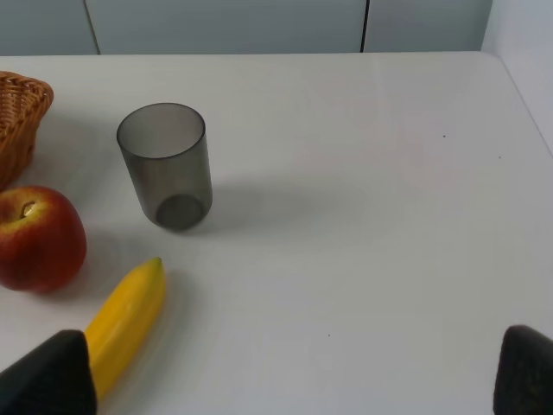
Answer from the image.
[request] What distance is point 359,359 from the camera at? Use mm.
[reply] about 386 millimetres
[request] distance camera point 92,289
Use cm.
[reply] about 42.9 centimetres
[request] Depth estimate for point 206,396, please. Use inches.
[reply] about 14.5 inches
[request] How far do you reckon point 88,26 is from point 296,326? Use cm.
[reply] about 51.1 centimetres
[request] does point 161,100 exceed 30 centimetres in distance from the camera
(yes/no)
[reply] yes
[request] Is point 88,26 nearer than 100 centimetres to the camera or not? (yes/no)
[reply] yes
